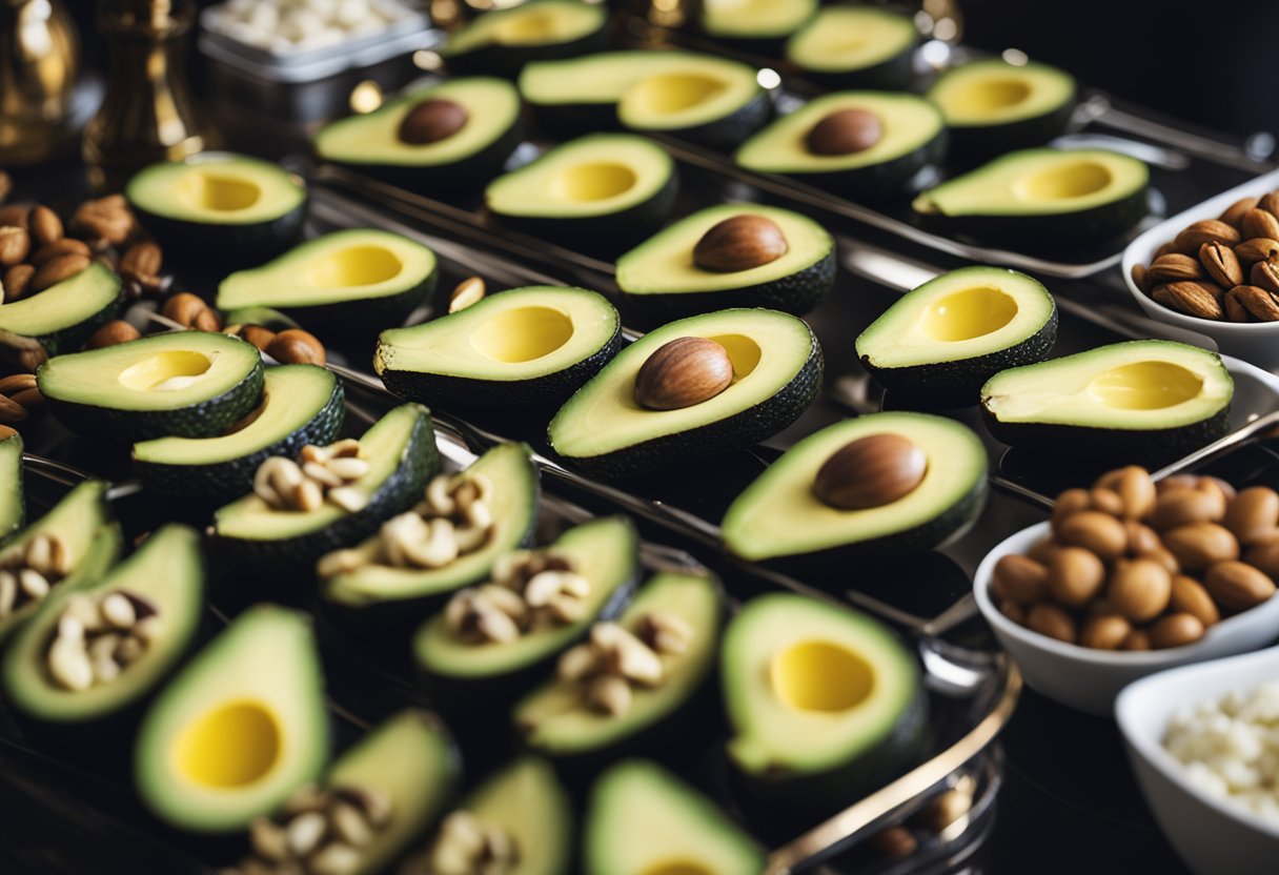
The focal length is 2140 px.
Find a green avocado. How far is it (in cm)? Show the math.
Location: (701, 425)
Edges: (552, 448), (818, 348)
Size in pixels = sqrt((818 - 552)^2 + (448 - 348)^2) = 284 px
Real size: about 10.6 cm
Distance from the camera = focal length * real size / size in pixels = 2140 * 10.6 / 284 = 79.9 cm
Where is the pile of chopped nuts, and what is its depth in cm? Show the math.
Location: (313, 479)
Edges: (254, 486), (367, 471)
Size in pixels = sqrt((367 - 254)^2 + (486 - 471)^2) = 114 px
Real size: about 4.0 cm
Distance from the camera = focal length * real size / size in pixels = 2140 * 4.0 / 114 = 75.1 cm
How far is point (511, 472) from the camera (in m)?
0.758
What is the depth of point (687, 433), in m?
0.791
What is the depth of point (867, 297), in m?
0.918
